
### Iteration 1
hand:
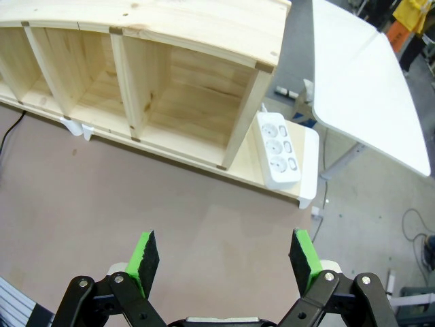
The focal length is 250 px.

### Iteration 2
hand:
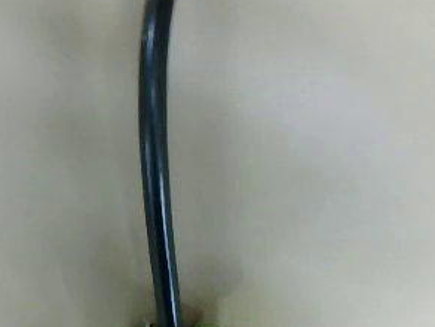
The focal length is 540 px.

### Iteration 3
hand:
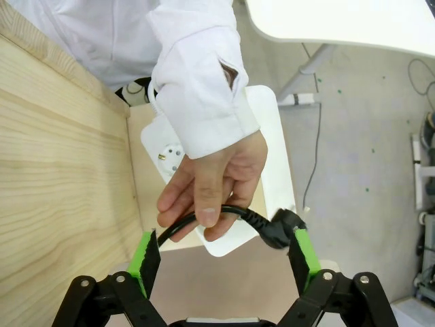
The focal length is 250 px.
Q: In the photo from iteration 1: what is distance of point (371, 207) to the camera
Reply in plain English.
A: It's about 171.8 centimeters away.
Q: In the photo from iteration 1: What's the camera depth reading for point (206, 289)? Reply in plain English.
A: It's roughly 45.0 centimeters from the lens.
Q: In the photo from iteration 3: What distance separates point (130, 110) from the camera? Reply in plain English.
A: The depth is 32.3 centimeters.
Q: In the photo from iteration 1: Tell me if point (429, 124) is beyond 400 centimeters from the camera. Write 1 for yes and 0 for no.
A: 0
